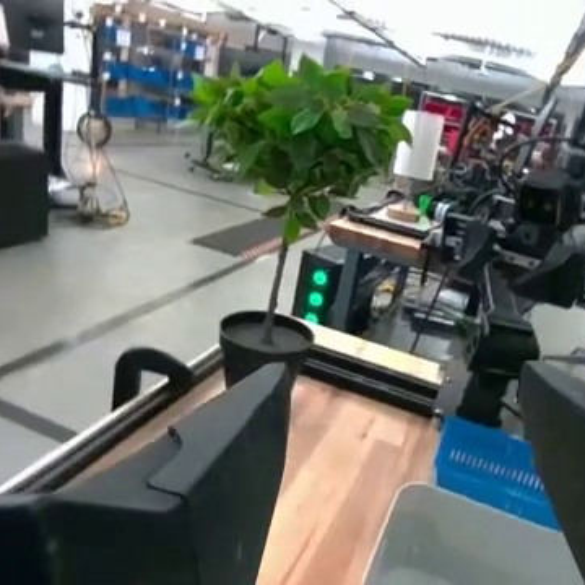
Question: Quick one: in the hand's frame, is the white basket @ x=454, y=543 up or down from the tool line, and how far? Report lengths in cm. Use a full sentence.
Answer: In the wrist camera image, the vertical offset of the white basket from the gripper's pointing line is 27.3 centimeters down.

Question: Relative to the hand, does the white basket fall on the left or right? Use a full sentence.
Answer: For alignment with the white basket, the direction of travel is right.

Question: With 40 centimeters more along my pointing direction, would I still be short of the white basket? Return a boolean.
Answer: false

